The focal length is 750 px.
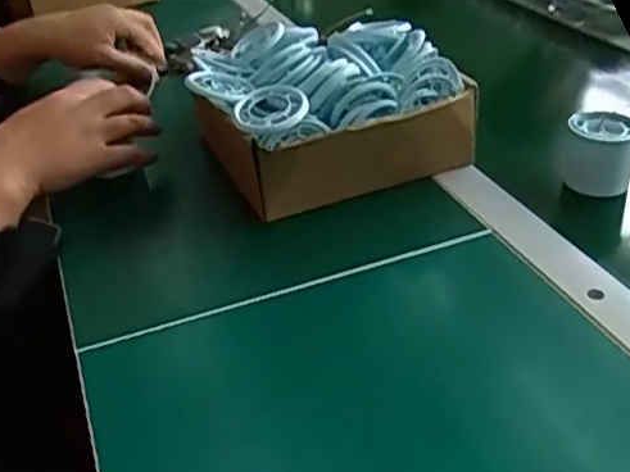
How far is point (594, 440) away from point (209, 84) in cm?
45.9

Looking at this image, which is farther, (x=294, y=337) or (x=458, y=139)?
(x=458, y=139)

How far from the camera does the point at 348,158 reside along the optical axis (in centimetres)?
56.3

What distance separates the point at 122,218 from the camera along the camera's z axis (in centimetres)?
65.8

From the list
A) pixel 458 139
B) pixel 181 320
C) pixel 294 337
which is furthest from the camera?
pixel 458 139

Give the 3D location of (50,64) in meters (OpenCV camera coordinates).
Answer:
(-0.322, -0.209, 0.928)

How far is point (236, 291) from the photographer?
512 millimetres

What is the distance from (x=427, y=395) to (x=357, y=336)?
0.099m

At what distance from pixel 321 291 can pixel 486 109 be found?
148.3 centimetres

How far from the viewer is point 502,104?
1.883m

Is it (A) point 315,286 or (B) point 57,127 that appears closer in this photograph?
(A) point 315,286

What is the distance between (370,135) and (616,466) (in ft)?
1.245

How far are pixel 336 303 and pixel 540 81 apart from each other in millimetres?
1446

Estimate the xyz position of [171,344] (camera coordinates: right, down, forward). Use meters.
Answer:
(-0.096, 0.073, 0.506)

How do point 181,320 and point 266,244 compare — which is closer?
point 181,320

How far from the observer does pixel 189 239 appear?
69.7cm

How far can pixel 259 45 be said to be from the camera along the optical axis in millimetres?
701

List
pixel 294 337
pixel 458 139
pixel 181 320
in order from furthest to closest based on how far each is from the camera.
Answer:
pixel 458 139
pixel 294 337
pixel 181 320

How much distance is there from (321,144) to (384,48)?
195 mm

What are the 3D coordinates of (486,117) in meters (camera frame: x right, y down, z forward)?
(0.438, -0.302, 1.900)

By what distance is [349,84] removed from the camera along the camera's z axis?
1.962ft

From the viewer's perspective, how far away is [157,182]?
693 mm

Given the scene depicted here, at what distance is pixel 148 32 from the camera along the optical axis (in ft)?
3.126
